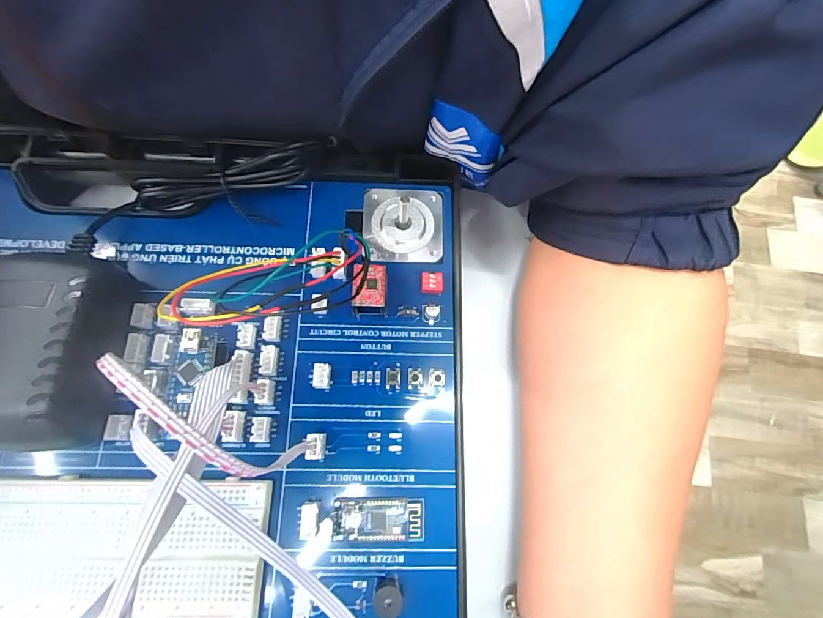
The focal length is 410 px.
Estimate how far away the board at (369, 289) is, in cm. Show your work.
Opposite edges: (371, 264), (370, 307)
True span ≈ 2.1 cm
Span in the image = √((371 - 370)² + (307 - 264)²) = 43 px
Distance = focal length · true span / span in the image = 410 · 2.1 / 43 = 20.0 cm
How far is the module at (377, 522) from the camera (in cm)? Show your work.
Opposite edges: (332, 519), (424, 519)
True span ≈ 3.9 cm
Span in the image = 424 - 332 = 92 px
Distance = focal length · true span / span in the image = 410 · 3.9 / 92 = 17.4 cm
